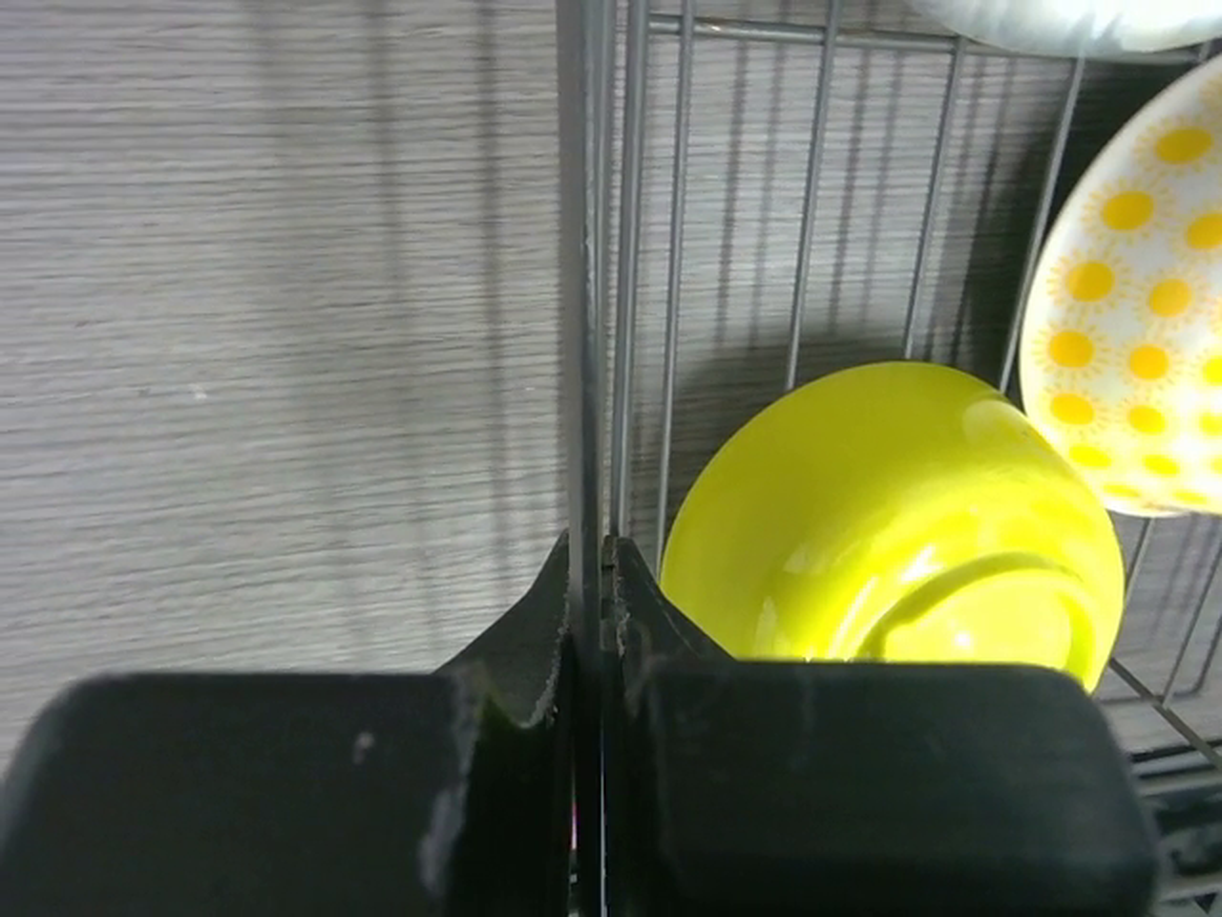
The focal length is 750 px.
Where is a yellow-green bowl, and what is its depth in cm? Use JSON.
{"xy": [888, 516], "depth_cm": 14.9}
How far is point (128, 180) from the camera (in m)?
0.157
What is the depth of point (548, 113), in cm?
16.7
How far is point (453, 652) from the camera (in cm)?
21.8
